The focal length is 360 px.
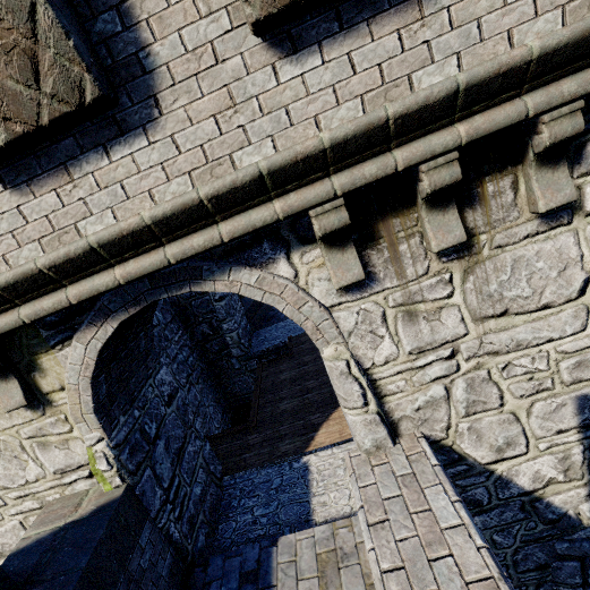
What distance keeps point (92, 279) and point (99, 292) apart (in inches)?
5.5

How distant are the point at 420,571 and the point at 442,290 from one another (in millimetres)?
2570

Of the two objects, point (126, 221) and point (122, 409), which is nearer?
point (126, 221)

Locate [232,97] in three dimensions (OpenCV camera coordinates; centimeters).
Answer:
(-49, -152, 291)

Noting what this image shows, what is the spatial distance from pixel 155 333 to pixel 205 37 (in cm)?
831

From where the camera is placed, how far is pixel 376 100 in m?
2.96

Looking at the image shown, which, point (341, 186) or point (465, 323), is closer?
point (341, 186)

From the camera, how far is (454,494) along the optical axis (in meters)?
3.43

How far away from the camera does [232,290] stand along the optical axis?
12.2ft

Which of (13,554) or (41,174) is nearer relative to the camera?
(41,174)

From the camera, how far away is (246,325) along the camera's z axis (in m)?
13.7

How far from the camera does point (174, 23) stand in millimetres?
2765

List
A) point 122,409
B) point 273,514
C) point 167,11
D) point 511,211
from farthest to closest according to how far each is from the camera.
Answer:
point 273,514, point 122,409, point 511,211, point 167,11

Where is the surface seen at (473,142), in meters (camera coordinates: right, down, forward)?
(1.47, -1.25, 3.19)

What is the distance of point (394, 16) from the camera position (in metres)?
2.82

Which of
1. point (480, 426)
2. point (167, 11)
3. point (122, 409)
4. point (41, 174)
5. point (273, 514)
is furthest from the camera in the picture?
point (273, 514)

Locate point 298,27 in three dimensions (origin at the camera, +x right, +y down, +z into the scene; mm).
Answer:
(13, -1944, 2812)

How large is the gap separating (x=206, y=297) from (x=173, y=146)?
9.40m

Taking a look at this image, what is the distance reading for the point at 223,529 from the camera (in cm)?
578

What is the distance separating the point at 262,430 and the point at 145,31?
7.30 m

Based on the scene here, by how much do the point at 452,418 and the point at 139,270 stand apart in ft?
12.7

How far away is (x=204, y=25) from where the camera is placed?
2778 mm

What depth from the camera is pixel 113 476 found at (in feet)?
13.7
